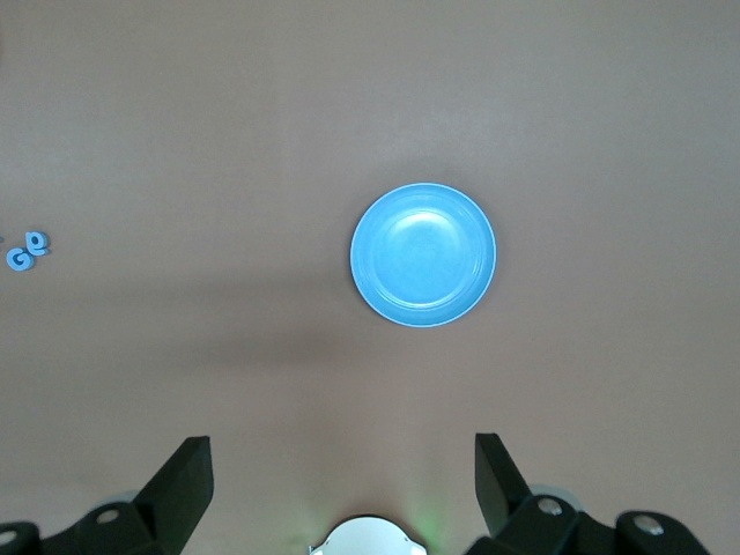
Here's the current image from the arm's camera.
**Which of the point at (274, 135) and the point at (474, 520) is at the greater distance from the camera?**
the point at (474, 520)

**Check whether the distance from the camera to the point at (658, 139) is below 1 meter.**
yes

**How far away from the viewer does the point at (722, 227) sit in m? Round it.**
0.62 meters

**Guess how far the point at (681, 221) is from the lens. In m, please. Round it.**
0.62 meters

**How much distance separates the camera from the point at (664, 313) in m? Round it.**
0.65 meters

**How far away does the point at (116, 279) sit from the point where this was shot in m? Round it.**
0.63 meters

